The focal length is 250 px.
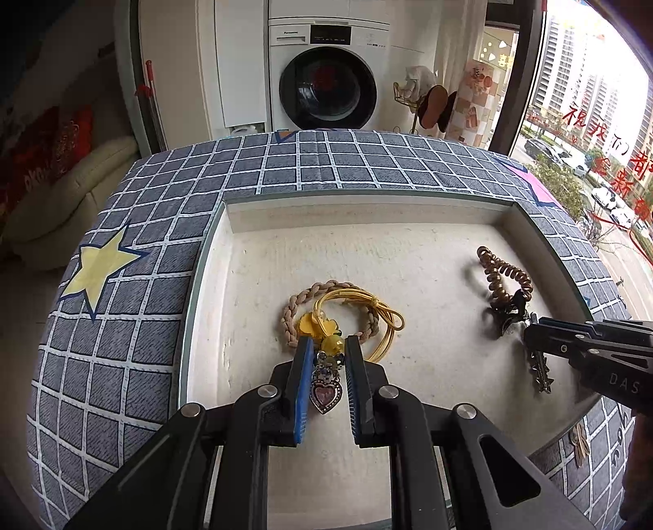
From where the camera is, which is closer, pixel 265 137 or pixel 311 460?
pixel 311 460

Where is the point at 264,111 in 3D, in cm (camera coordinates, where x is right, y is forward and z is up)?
(-34.4, 109.4, 89.2)

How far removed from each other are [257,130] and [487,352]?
1.458 meters

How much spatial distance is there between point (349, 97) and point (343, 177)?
39.41 inches

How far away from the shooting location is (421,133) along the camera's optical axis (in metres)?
1.103

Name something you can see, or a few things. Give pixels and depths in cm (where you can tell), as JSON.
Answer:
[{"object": "small hair clip", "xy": [578, 442]}, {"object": "heart pendant charm", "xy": [325, 387], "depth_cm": 11.7}, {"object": "dark star-tipped hair pin", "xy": [541, 369]}, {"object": "washing machine", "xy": [327, 69], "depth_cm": 86.2}, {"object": "shallow white tray", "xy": [367, 212], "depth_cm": 20.5}]

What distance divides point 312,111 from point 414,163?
1035mm

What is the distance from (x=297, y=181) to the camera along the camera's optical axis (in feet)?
0.853

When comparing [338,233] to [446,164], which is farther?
[446,164]

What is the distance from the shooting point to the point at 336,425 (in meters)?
0.117

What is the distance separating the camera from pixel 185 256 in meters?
0.189

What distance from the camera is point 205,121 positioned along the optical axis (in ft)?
2.691

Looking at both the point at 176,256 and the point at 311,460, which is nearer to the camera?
the point at 311,460

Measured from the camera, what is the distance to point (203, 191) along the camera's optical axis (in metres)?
0.248

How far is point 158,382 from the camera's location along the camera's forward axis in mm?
124

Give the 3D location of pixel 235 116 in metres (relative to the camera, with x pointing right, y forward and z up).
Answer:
(-0.505, 1.085, 0.878)

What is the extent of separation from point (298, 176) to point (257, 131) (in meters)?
1.221

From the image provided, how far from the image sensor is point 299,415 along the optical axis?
0.068m
